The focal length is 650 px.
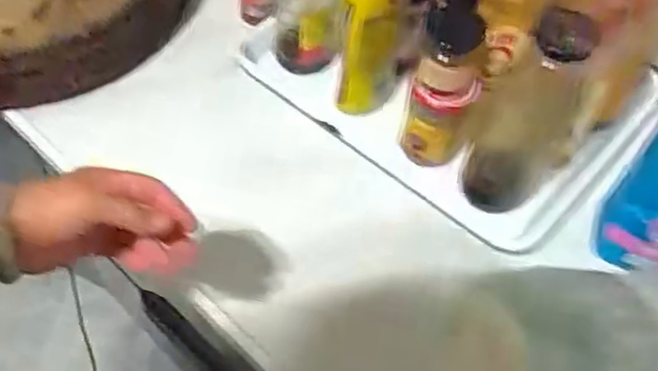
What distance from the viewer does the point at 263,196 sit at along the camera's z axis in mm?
758

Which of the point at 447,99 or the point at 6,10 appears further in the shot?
the point at 6,10

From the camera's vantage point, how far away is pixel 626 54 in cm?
66.9

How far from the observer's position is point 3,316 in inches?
56.18

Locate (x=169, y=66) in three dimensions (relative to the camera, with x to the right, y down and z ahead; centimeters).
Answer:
(-21.3, -15.7, 85.6)

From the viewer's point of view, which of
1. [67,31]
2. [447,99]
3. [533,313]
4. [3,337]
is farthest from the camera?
[3,337]

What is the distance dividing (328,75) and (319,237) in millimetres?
215

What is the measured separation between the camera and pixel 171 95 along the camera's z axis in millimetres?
828

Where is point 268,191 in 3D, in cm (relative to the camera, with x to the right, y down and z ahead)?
(-7.2, 0.8, 76.3)

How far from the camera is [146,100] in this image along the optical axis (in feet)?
2.694

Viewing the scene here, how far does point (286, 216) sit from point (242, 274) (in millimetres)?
95

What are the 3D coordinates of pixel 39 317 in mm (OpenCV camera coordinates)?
(-671, 306, 1450)

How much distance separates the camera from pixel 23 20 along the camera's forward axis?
0.785 meters

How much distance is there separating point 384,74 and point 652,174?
0.959ft

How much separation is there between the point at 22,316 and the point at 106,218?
118.1cm

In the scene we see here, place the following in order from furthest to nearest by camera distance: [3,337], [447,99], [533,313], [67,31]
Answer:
[3,337] > [67,31] > [447,99] > [533,313]

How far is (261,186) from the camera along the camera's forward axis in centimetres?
76.4

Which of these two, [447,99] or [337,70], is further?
[337,70]

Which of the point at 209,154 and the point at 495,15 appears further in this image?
the point at 209,154

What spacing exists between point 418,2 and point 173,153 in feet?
1.130

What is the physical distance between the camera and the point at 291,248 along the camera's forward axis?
728 mm

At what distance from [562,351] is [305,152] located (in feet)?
1.233

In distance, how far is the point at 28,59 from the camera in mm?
747
